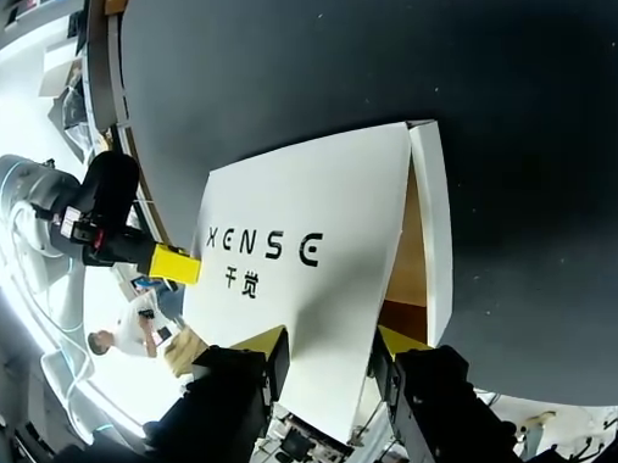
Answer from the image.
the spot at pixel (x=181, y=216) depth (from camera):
18.8 inches
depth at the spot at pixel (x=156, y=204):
23.3 inches
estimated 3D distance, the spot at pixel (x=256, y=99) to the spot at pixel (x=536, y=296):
10.5 inches
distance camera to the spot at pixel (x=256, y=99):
7.9 inches
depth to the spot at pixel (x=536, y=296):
4.5 inches
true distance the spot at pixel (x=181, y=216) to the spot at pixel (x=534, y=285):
21.6 inches
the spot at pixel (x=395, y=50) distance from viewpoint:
4.5 inches
